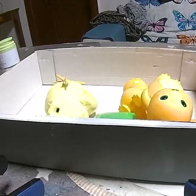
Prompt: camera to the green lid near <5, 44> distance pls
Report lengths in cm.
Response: The camera is 54.2 cm from the green lid near <5, 44>.

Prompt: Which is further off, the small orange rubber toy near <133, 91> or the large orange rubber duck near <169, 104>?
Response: It would be the small orange rubber toy.

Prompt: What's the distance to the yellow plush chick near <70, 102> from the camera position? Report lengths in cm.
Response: 24.0 cm, roughly.

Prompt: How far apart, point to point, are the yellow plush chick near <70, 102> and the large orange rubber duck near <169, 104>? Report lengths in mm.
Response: 112 mm or so.

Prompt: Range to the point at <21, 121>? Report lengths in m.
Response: I'd say 0.184 m.

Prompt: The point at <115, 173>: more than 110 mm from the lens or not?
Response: yes

